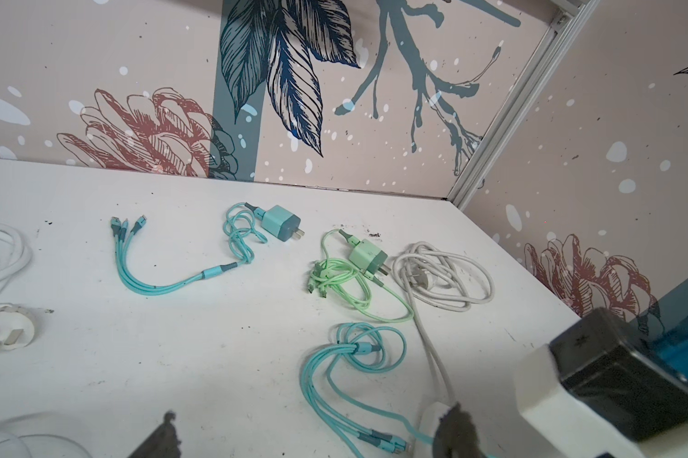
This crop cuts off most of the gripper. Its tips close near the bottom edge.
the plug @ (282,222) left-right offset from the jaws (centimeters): left by 2.5
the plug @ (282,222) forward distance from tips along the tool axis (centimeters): 36.4
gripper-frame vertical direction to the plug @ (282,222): down
